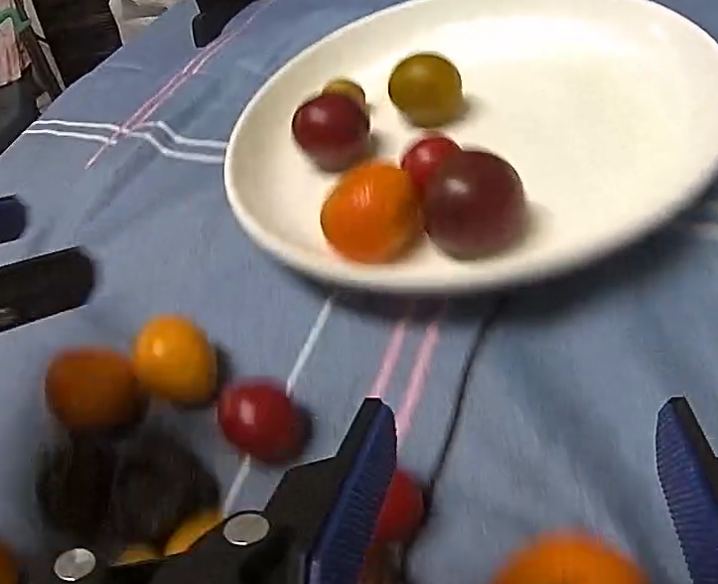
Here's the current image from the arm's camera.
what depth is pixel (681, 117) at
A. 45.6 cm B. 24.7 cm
B
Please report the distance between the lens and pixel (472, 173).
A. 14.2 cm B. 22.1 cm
B
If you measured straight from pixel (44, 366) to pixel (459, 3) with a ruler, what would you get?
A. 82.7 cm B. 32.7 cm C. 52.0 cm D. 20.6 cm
B
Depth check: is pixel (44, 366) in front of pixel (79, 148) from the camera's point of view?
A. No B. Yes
B
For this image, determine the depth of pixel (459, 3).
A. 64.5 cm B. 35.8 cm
B
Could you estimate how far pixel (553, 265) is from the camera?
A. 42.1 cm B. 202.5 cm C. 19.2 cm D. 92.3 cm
C
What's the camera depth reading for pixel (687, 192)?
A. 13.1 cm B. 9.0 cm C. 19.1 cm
C
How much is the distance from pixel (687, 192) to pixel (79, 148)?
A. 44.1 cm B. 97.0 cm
A
